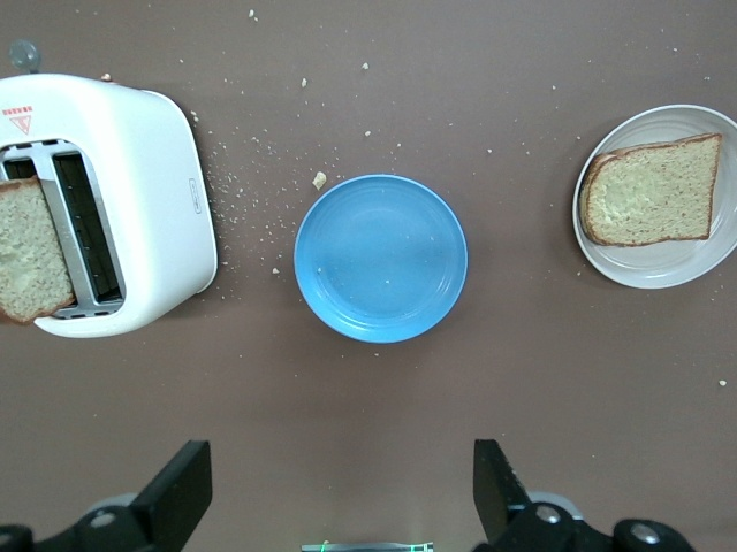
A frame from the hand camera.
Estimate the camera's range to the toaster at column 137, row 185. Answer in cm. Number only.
38

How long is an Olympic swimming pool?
50 metres

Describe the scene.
A white toaster with a slice of bread sticking out is on the left, an empty blue plate is in the middle, and a white plate with sliced bread is on the right. Crumbs are scattered around, and two black gripper parts show at the bottom.

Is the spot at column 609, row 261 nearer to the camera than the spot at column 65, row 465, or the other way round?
spot at column 609, row 261

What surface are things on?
A plain brown surface

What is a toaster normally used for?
Browning slices of bread

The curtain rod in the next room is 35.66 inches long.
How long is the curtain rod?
35.66 inches

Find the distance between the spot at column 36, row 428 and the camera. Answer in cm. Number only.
62

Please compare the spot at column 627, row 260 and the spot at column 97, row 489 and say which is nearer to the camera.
spot at column 627, row 260

